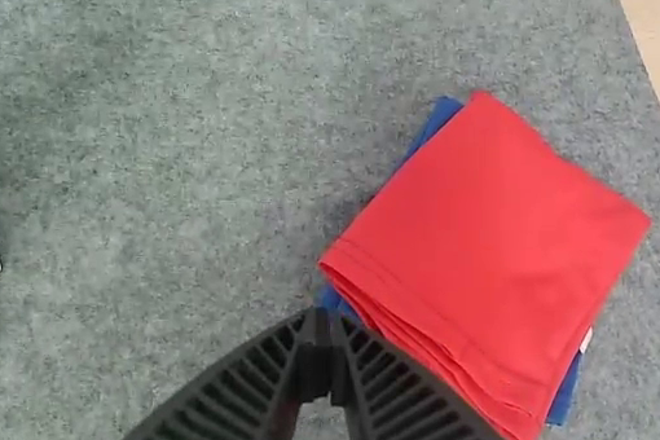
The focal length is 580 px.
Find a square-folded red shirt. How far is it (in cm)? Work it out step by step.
Pixel: (482, 262)
Opposite edges: (393, 176), (584, 333)
Size in pixels = sqrt((584 - 393)^2 + (333 - 176)^2) = 247 px
Real size ≈ 14.3 cm
Depth = focal length * real size / size in pixels = 580 * 14.3 / 247 = 33.6 cm
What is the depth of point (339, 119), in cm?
37.8
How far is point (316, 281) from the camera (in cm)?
34.7
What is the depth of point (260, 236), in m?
0.345
